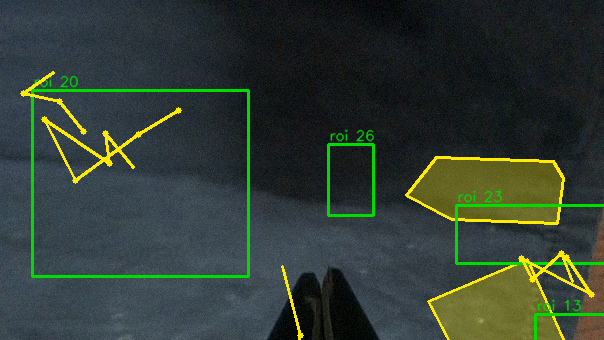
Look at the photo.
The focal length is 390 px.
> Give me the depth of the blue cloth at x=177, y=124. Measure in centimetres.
around 12.7 cm
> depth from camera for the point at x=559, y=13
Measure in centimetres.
around 11.1 cm
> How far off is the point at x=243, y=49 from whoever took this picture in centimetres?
around 12.1 cm
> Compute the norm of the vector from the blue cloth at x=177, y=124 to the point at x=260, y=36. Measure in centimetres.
around 3.8 cm
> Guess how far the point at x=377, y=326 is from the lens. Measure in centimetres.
around 14.0 cm
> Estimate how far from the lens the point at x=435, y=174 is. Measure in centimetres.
around 12.7 cm
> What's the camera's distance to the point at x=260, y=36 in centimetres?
around 12.0 cm
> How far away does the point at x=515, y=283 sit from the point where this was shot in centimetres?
around 13.4 cm
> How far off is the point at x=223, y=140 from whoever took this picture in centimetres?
around 12.8 cm
